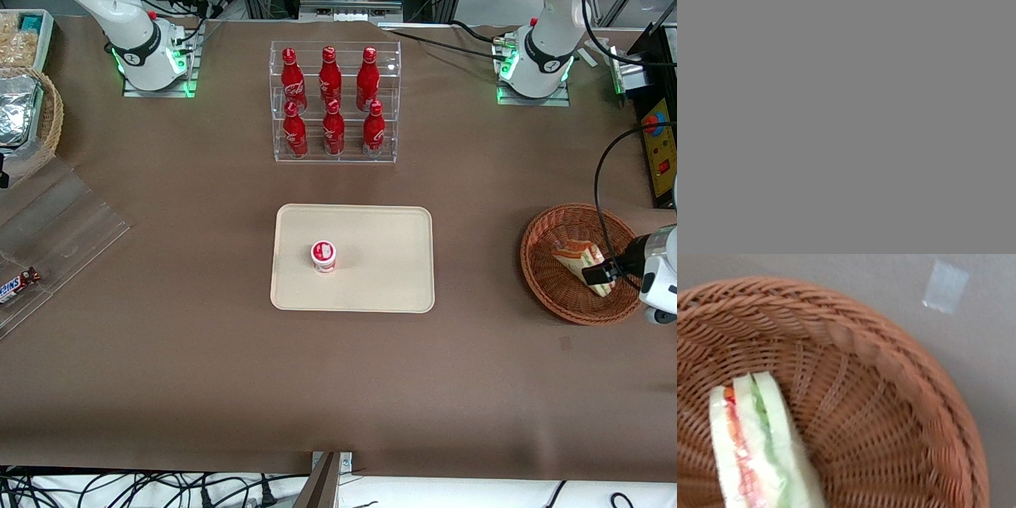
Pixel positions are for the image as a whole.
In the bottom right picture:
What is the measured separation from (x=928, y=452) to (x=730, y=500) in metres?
0.15

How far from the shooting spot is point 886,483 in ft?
1.15

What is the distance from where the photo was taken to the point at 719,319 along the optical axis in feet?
1.03

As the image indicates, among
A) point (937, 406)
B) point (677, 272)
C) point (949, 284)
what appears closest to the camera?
point (937, 406)

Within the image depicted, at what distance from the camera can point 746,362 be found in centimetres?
35.0

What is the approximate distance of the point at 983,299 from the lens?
335mm

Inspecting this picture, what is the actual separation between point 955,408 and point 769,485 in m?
0.12

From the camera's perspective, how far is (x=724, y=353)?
1.156ft

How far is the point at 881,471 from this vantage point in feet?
1.15

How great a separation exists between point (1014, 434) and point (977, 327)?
8.5 centimetres

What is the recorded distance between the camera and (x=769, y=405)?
1.032ft

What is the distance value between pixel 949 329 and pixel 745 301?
0.14 m

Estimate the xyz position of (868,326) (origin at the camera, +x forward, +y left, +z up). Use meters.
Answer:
(0.289, -0.013, 0.032)

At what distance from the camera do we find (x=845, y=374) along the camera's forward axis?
34.3 cm

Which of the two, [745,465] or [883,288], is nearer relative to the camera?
[745,465]

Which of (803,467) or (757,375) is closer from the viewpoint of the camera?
(803,467)

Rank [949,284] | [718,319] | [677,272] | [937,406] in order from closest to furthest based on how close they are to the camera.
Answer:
[937,406] < [718,319] < [949,284] < [677,272]

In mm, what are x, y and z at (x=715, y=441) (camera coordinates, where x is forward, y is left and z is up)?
(309, 86, -40)

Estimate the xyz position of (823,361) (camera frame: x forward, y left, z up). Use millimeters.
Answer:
(344, 16, 13)

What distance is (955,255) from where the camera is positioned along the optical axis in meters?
0.33

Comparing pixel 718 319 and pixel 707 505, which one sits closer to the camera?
pixel 718 319
